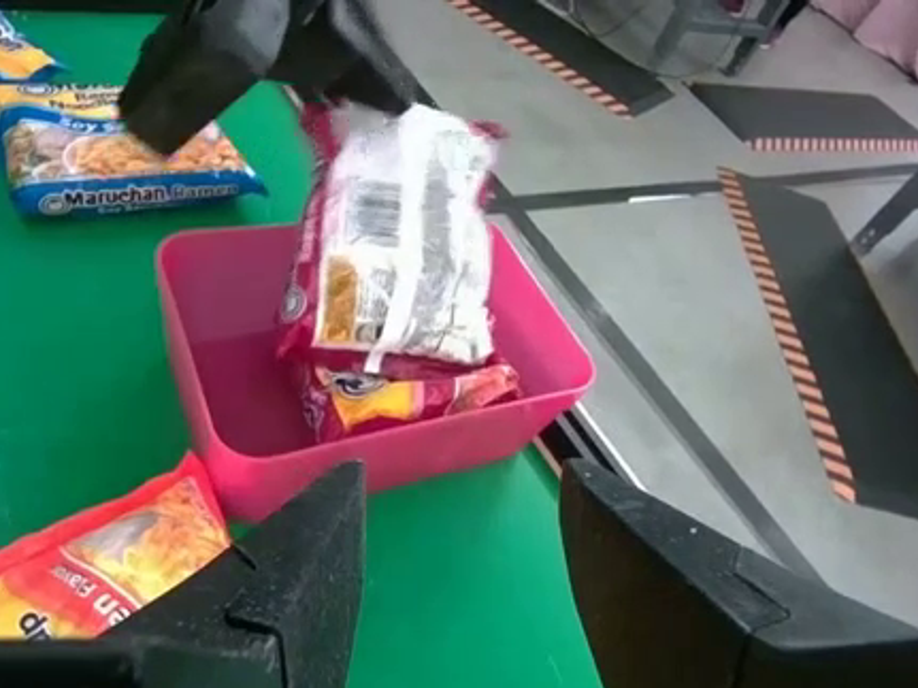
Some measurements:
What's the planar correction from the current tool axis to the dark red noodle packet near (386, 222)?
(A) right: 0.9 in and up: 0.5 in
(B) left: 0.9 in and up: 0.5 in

(B) left: 0.9 in and up: 0.5 in

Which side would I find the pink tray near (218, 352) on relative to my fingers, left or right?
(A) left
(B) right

(A) left

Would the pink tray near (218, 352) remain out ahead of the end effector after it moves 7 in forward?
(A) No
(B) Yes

(B) Yes

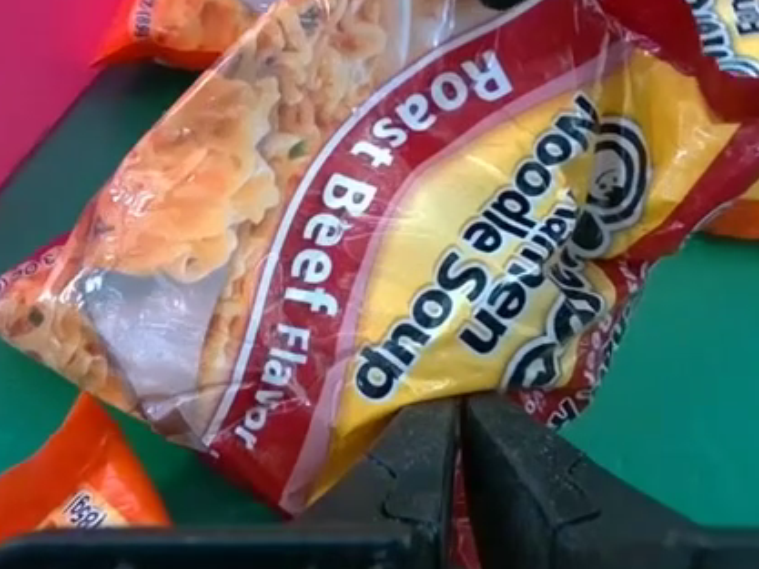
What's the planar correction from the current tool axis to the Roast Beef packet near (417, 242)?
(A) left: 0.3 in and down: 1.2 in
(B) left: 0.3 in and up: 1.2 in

(B) left: 0.3 in and up: 1.2 in

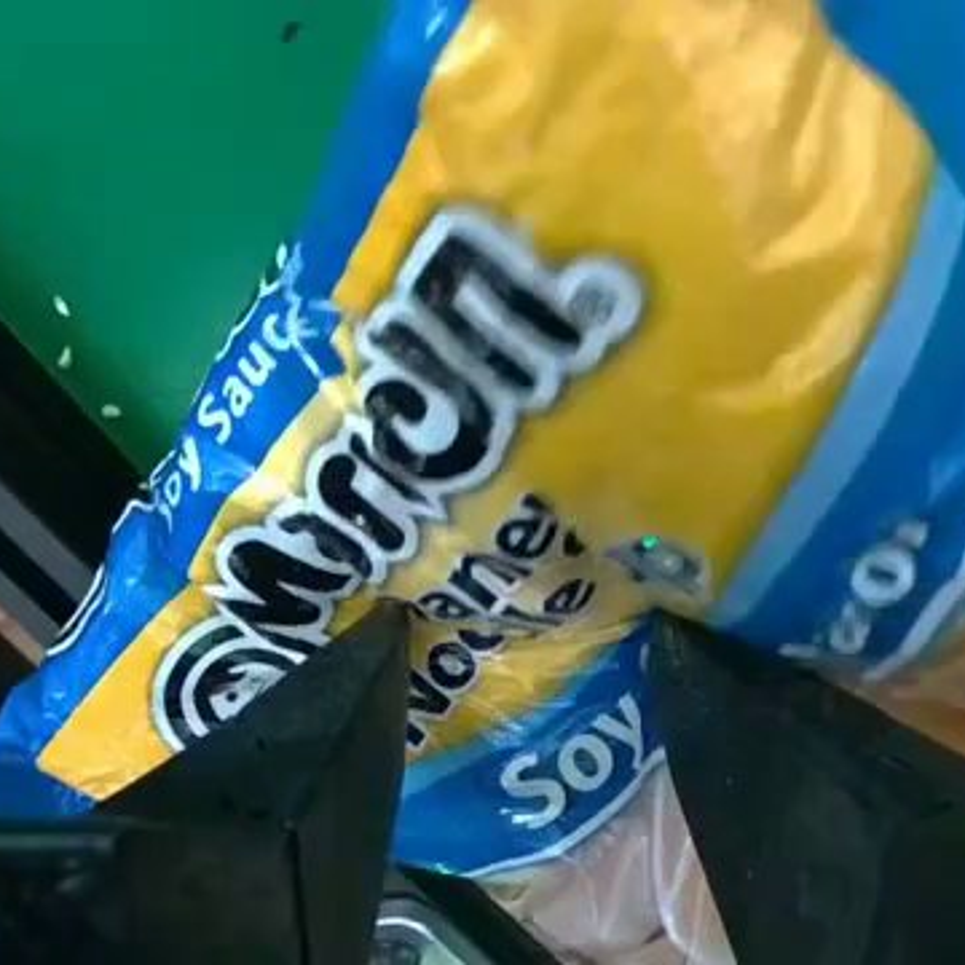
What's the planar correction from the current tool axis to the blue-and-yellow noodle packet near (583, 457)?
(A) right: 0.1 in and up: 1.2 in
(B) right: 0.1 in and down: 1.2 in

(A) right: 0.1 in and up: 1.2 in

